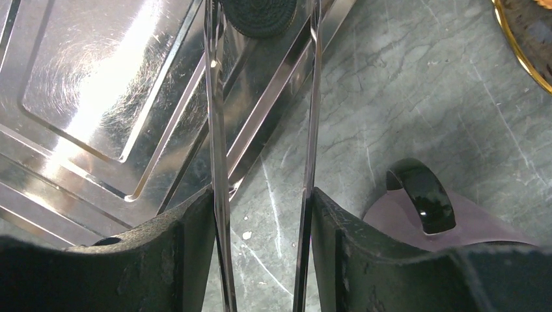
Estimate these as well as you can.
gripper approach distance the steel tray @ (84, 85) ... 8.6 centimetres
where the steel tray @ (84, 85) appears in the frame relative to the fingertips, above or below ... above
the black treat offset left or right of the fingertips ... left: 0.4 centimetres
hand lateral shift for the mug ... right: 7.3 centimetres
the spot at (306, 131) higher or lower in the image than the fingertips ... higher
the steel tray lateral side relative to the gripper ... left
